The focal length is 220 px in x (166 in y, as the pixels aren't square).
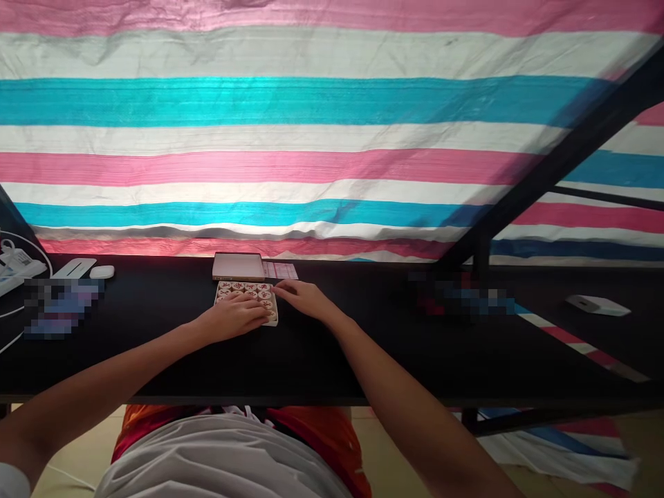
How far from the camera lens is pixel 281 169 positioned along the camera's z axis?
1.455ft

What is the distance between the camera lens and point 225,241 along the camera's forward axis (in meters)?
0.521

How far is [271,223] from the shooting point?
0.531 m

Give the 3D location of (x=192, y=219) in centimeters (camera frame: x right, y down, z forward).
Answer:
(-29.5, -9.4, 43.3)

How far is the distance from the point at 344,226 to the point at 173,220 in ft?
1.338

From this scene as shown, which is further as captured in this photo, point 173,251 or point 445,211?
point 445,211

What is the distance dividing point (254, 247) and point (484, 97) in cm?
51.5

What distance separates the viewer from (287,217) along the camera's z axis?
54.3 centimetres

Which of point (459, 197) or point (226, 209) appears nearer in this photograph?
point (226, 209)

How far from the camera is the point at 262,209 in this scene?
0.494 metres

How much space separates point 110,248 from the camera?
0.403 meters

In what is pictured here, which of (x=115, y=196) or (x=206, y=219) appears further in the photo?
(x=206, y=219)

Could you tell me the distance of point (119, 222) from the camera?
1.178ft

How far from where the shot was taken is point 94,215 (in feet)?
1.056

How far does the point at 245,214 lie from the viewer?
1.588 ft

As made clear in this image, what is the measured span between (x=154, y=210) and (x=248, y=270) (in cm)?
28.5

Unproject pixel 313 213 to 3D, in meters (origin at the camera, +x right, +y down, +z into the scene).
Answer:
(-0.040, -0.113, 0.566)

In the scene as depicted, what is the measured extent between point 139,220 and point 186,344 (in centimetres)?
36.9

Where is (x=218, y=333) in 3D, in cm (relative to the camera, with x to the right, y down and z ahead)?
(-15.0, 16.5, 28.6)

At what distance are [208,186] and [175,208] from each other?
3.96 inches

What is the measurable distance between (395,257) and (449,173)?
0.323 m
